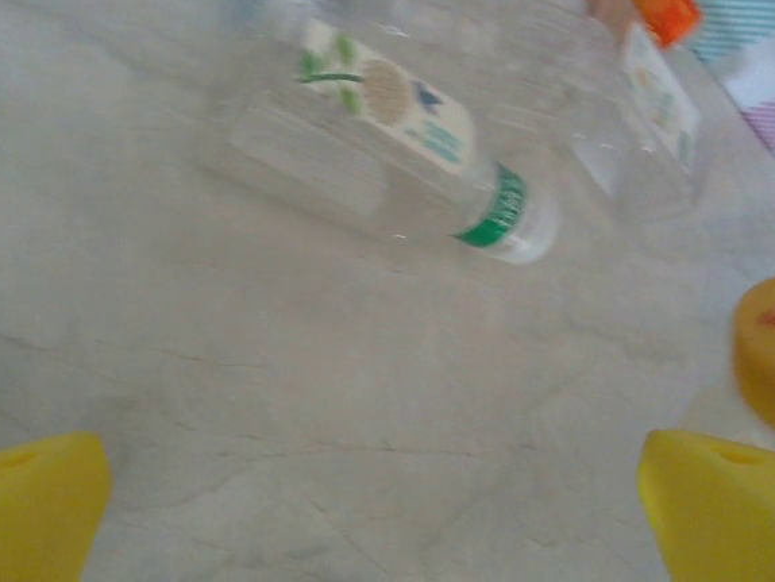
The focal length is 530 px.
Determine the lateral and vertical displacement of the end effector required to align it with the bottles seen at (x=389, y=137) in the gripper's frame.
A. right 0.7 centimetres / down 3.0 centimetres
B. right 0.7 centimetres / up 3.0 centimetres
B. right 0.7 centimetres / up 3.0 centimetres
